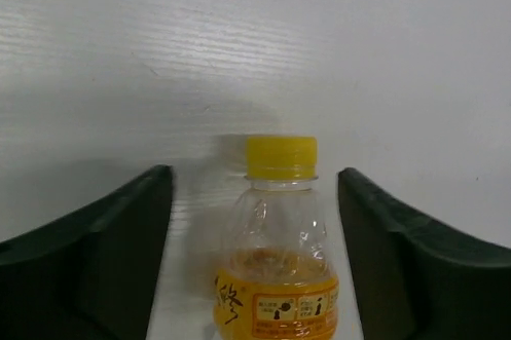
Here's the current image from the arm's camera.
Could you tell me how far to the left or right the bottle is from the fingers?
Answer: The arm's lateral step to align the jaws with the bottle is 0.7 centimeters to the right.
